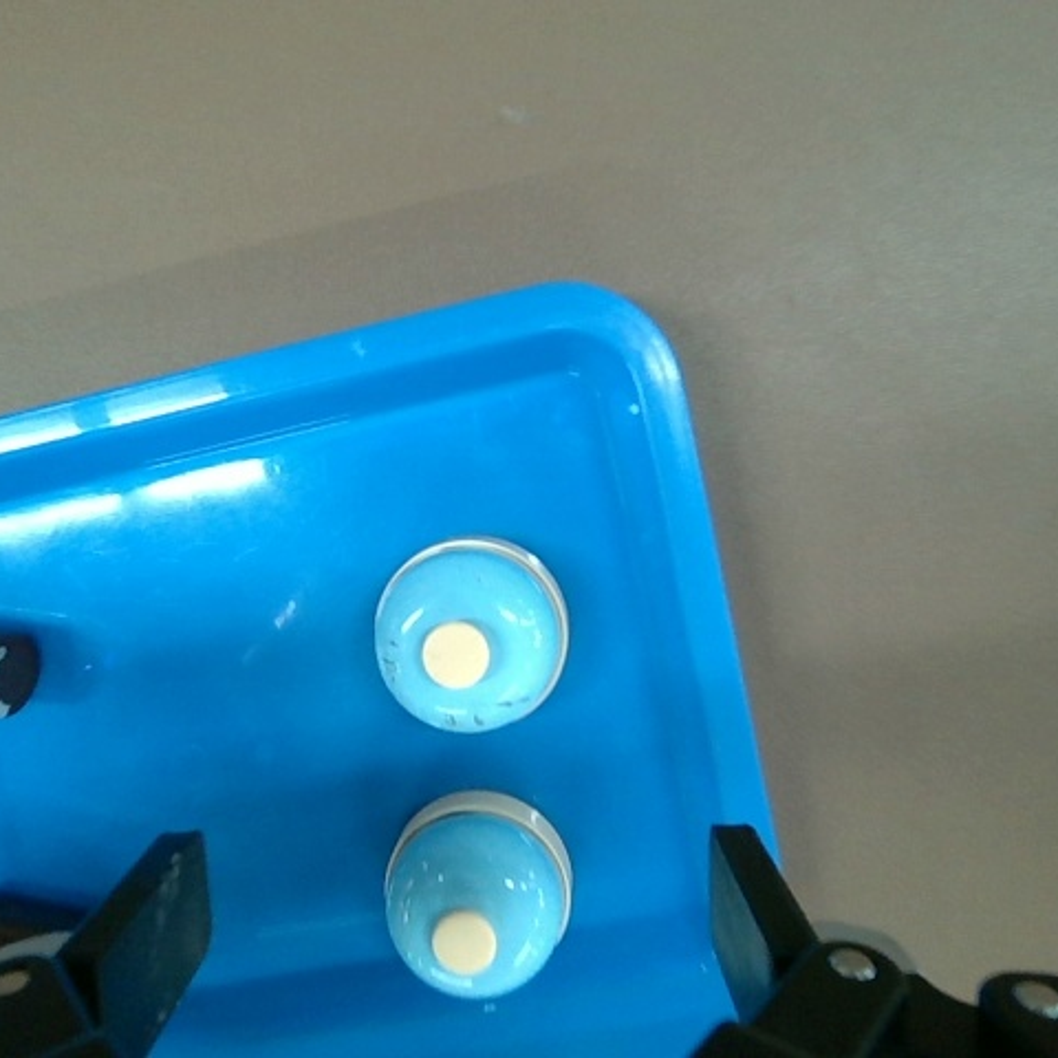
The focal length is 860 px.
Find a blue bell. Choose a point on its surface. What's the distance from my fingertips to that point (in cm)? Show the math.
Where the fingertips would meet: pixel (458, 842), depth: about 16.4 cm
Blue bell: pixel (474, 884), depth: about 26.5 cm
Forward = object depth - fingertip depth = 26.5 - 16.4 = 10.1 cm
Right of the fingertips: about -0.2 cm
Down from the fingertips: about 5.0 cm
Distance = sqrt(forward^2 + right^2 + down^2) = sqrt(10.1^2 + (-0.2)^2 + 5.0^2) = 11.3 cm
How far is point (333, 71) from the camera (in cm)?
28.2
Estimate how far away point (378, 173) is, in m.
0.28
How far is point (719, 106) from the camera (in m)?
0.27
